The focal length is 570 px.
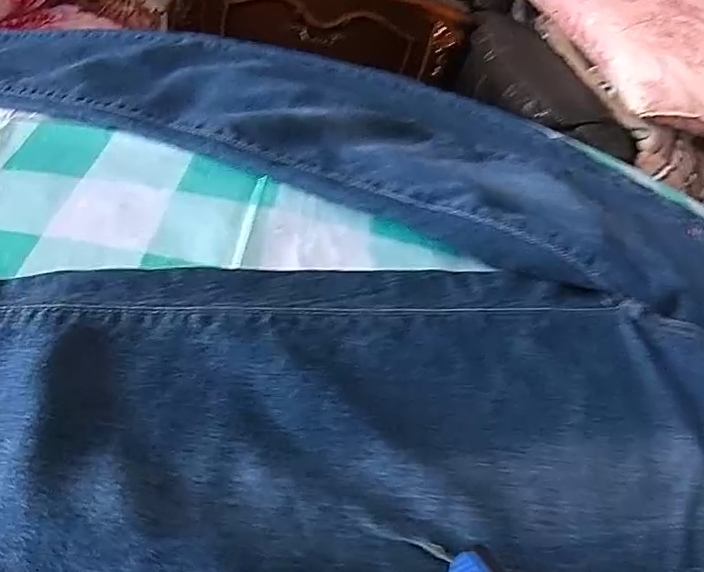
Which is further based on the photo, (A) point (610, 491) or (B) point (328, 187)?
(B) point (328, 187)

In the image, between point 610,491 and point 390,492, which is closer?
point 390,492

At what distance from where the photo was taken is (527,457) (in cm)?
22.4

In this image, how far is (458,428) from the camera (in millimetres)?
224

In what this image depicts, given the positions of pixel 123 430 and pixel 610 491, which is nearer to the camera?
pixel 123 430

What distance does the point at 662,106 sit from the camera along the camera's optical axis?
0.69 metres

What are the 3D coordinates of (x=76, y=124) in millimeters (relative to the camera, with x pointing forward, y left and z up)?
(343, 178, 118)

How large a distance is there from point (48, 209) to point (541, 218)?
11.62 inches

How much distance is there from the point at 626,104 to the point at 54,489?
0.82 m

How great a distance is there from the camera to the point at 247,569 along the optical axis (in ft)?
0.53

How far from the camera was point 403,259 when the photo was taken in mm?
314

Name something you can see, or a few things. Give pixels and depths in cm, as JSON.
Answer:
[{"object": "jeans", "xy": [220, 455], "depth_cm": 18.7}, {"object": "green-and-white checked tabletop", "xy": [73, 198], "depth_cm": 28.5}]

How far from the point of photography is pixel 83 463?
17.0cm

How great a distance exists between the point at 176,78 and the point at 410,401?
31.3 centimetres

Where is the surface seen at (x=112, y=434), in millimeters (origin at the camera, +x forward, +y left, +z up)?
(180, 83, -51)

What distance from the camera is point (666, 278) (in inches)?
13.88

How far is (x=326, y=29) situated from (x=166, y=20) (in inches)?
12.10

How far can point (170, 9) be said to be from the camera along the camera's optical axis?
1003 millimetres
